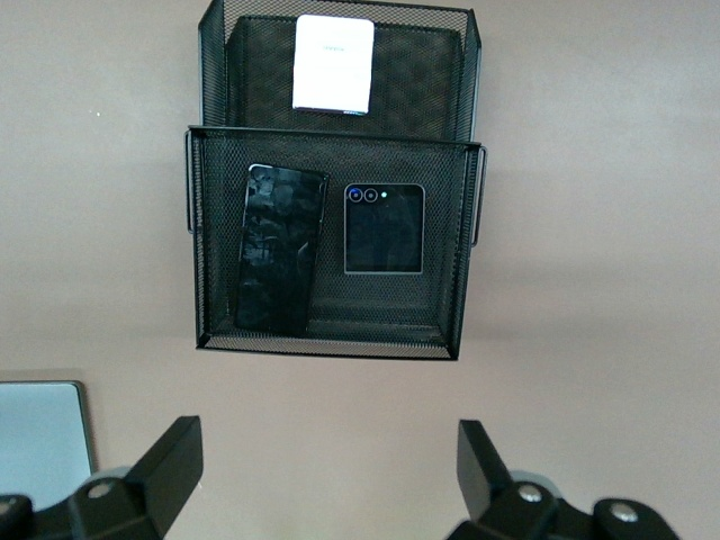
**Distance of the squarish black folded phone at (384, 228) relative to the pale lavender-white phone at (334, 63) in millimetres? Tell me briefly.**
Looks like 176 mm.

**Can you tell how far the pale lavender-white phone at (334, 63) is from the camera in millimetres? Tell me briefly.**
The pale lavender-white phone at (334, 63) sits about 425 mm away.

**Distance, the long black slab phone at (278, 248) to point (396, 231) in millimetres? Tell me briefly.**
108 mm or so.

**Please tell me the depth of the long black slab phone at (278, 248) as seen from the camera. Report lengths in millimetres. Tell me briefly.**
Roughly 395 mm.

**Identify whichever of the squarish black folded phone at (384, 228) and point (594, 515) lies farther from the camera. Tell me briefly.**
It's the squarish black folded phone at (384, 228).

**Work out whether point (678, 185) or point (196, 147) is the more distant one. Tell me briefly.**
Looks like point (678, 185).

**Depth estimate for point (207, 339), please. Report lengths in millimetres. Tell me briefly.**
That's 414 mm.

